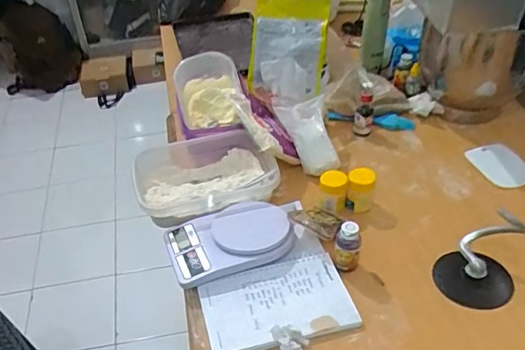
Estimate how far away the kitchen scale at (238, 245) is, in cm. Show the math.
Opposite edges: (171, 261), (292, 221)
Real span: about 20.2 cm
Span in pixels = sqrt((292 - 171)^2 + (261 - 221)^2) = 127 px
Focal length: about 480 px
Depth = focal length * real span / span in pixels = 480 * 20.2 / 127 = 76.3 cm
